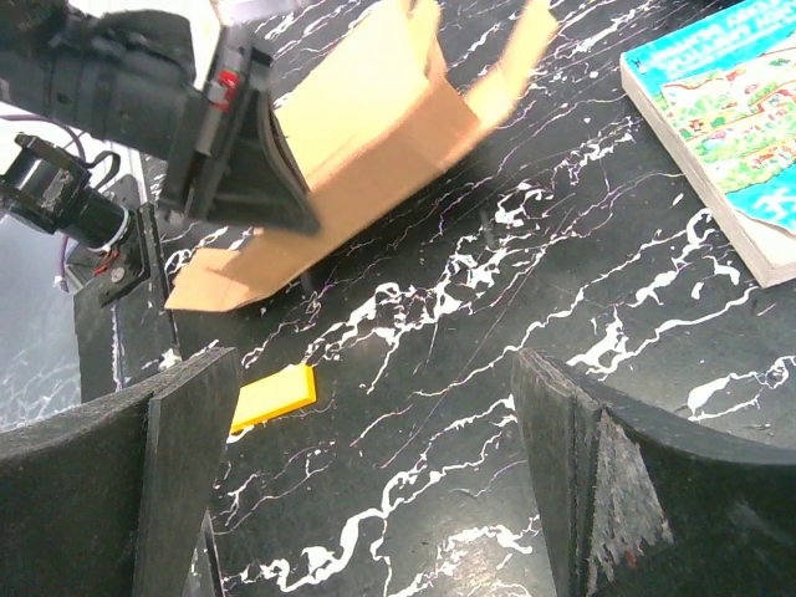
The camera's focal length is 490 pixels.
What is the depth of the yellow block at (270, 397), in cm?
39.4
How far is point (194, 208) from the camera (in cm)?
28.5
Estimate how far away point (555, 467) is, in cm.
11.3
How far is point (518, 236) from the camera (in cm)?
36.6
